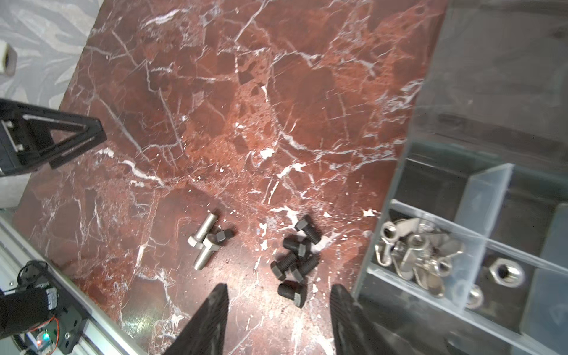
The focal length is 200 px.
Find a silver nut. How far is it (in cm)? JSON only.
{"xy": [505, 272], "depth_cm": 19.5}
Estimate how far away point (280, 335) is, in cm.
25.5
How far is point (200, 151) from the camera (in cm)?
33.4
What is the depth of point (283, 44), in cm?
31.7
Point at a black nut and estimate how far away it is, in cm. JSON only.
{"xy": [224, 235], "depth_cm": 27.7}
